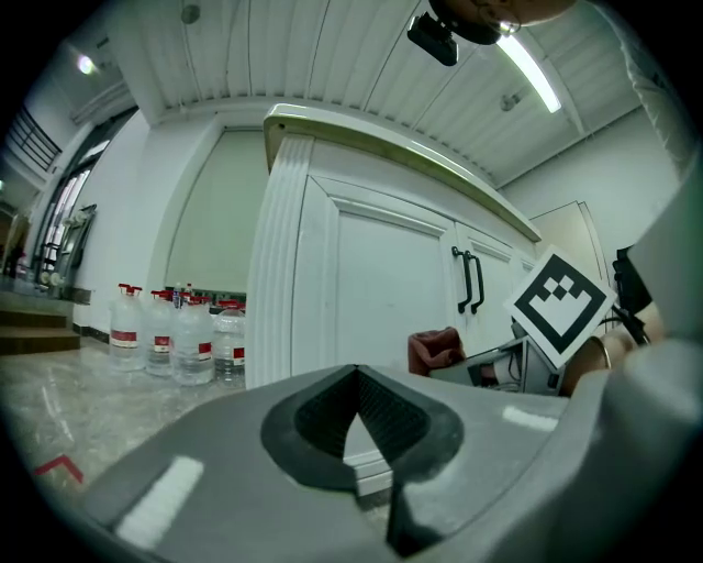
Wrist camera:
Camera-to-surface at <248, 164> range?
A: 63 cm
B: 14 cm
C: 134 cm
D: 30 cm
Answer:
C
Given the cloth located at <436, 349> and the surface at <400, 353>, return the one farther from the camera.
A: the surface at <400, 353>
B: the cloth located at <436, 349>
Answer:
A
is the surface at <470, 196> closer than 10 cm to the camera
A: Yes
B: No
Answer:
B
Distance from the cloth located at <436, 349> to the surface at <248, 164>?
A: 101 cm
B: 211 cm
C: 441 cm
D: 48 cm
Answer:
B
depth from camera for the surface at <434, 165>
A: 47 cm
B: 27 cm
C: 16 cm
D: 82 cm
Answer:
B
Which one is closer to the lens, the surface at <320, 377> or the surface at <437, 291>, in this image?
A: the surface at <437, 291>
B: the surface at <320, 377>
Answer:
B
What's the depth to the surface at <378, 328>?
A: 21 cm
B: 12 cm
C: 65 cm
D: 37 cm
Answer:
A
